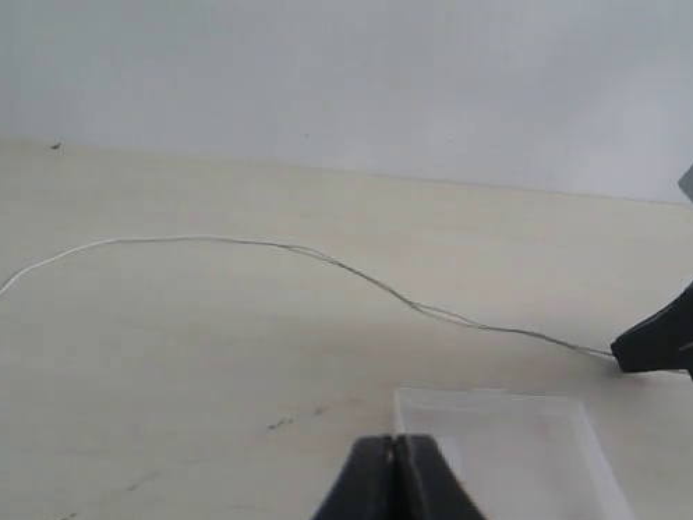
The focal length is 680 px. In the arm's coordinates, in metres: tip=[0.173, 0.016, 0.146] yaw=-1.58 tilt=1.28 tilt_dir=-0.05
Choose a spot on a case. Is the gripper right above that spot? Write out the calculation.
Case: pixel (529, 460)
Where the gripper would land: below the image
Error right in the image ≈ 0.104 m
Error up in the image ≈ 0.172 m
Image right, in the arm's axes = (cos(yaw), sin(yaw)) = (cos(-1.58), sin(-1.58)) = (-0.009, -1.000)
Image up, in the arm's axes = (-sin(yaw), cos(yaw)) = (1.000, -0.009)
Move = error right * image right + error up * image up = 0.104 * (-0.009, -1.000) + 0.172 * (1.000, -0.009) = (0.171, -0.106) m
Target = tip + move = (0.173, 0.016) + (0.171, -0.106) = (0.344, -0.090) m
Distance to move = sqrt(0.171^2 + (-0.106)^2) = 0.201 m
Lined up (within 0.02 m)? 0.201 >= 0.02, so no
